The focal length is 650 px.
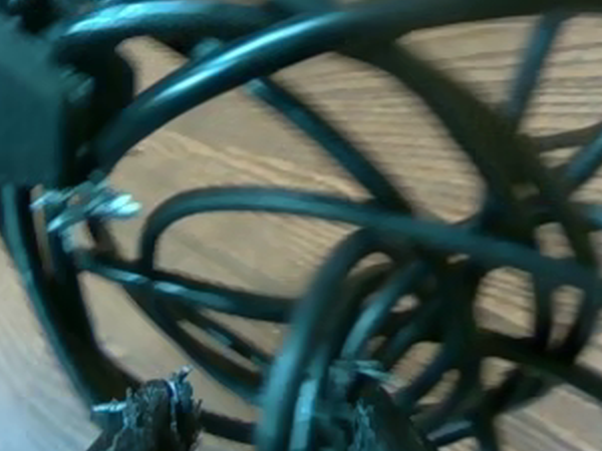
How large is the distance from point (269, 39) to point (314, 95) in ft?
1.263

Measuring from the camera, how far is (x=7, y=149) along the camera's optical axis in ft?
0.286

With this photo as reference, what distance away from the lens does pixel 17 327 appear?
56.7 centimetres

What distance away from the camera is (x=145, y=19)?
3.31 inches

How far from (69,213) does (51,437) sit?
16.32 inches

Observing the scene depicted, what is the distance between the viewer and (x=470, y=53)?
382 millimetres

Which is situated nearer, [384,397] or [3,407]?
[384,397]

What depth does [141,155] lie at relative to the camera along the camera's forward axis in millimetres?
578

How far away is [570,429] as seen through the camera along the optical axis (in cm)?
25.3

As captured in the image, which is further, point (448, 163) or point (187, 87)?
point (448, 163)

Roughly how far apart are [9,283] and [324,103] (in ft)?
1.218

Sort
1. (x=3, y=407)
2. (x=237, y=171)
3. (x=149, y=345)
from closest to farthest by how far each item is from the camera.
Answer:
(x=149, y=345) → (x=237, y=171) → (x=3, y=407)

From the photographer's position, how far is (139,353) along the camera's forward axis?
1.438ft

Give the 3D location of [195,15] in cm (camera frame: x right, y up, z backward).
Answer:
(-1.4, 2.7, -8.2)

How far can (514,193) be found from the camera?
0.100 m

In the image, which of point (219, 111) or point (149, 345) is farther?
point (219, 111)

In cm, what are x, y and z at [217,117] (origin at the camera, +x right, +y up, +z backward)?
(-6.8, 8.9, -52.6)

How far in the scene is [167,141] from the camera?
1.840 ft

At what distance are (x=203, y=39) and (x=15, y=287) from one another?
0.589 m

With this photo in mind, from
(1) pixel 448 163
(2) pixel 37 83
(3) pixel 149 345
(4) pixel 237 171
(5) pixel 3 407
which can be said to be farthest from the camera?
(5) pixel 3 407

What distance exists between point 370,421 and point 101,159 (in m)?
0.050

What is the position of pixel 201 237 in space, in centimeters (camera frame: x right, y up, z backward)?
(-7.0, -0.8, -45.7)

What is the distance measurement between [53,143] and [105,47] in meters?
0.015
